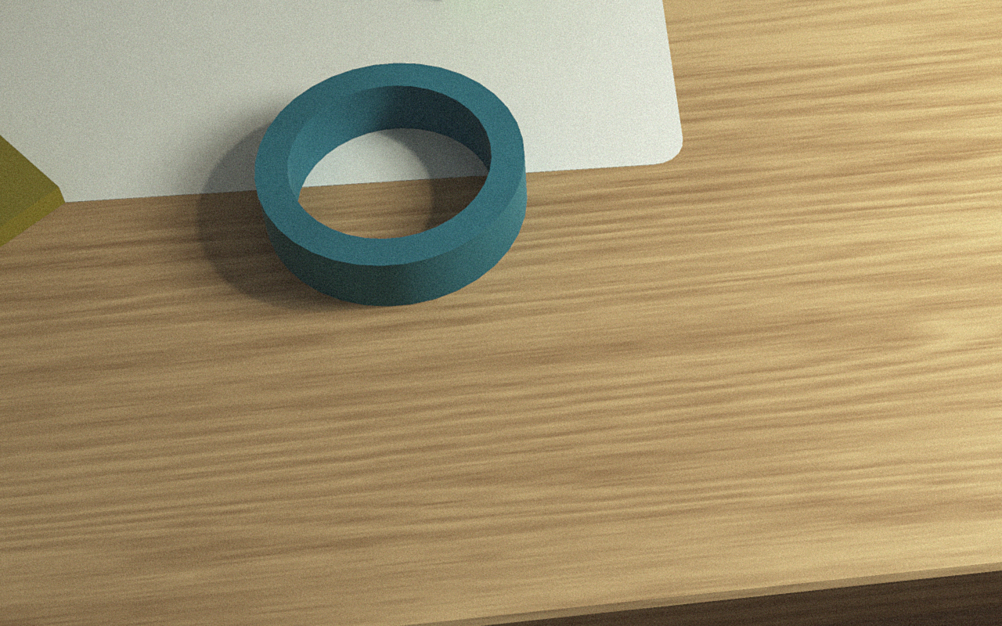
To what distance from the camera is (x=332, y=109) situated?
2.024 feet

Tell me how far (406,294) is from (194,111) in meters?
0.136

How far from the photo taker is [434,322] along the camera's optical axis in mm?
580

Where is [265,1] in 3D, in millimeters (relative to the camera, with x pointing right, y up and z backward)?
(-100, 133, -685)

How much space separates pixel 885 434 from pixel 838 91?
0.527ft

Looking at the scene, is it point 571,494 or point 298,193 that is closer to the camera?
point 571,494

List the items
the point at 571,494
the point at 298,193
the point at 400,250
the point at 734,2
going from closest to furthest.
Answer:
the point at 571,494 → the point at 400,250 → the point at 298,193 → the point at 734,2

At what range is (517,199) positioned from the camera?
58.7 centimetres

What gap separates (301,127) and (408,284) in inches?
3.16

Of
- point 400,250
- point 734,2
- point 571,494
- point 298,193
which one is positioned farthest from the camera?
point 734,2

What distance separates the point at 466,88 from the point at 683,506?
188 millimetres

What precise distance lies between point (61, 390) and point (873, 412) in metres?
0.284

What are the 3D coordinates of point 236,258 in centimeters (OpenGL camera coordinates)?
(-9.9, 2.0, -60.3)

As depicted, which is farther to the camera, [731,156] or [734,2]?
[734,2]

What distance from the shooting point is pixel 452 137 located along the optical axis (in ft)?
2.073

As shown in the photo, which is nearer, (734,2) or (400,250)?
(400,250)

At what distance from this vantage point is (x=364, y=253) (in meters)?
0.570

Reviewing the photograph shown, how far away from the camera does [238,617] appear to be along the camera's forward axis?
0.514m

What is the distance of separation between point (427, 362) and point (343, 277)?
0.142 feet

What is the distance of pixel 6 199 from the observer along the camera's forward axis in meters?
0.613

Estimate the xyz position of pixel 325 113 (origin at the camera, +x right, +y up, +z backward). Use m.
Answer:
(-0.067, 0.077, -0.615)

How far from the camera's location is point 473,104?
0.610 meters

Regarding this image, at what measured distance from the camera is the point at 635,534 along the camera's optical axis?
0.525 m
